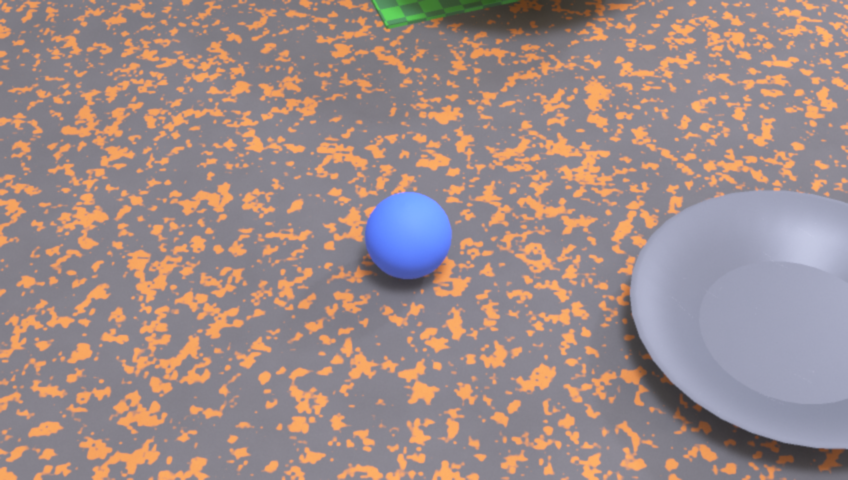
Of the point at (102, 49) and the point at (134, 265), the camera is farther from the point at (102, 49).
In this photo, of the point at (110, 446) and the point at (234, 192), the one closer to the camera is the point at (110, 446).
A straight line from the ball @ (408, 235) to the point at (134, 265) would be 0.136 meters long.
